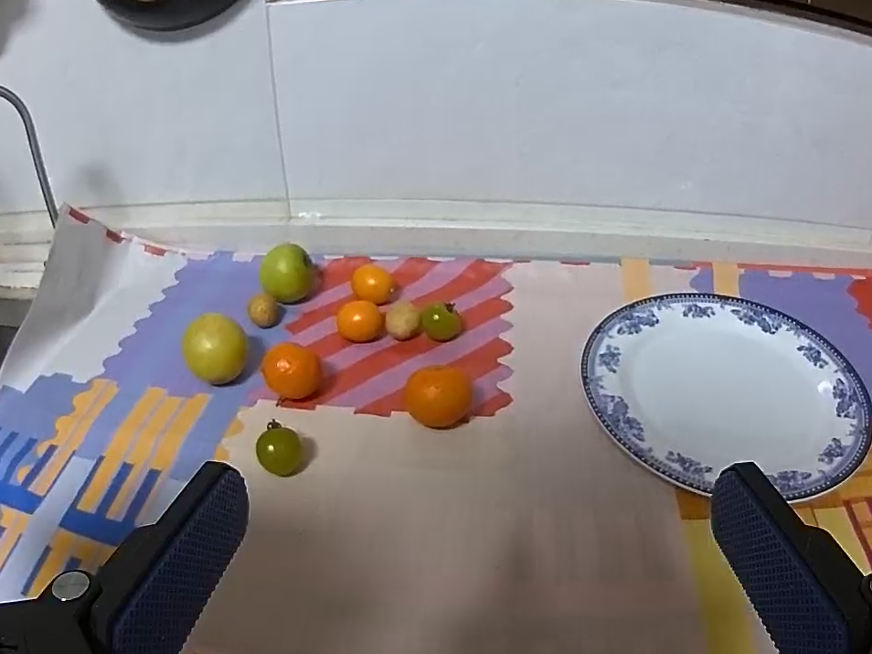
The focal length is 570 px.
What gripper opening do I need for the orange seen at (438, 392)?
approximately 41 mm

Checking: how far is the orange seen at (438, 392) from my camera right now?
approximately 330 mm

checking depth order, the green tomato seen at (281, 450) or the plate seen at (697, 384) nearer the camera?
the green tomato

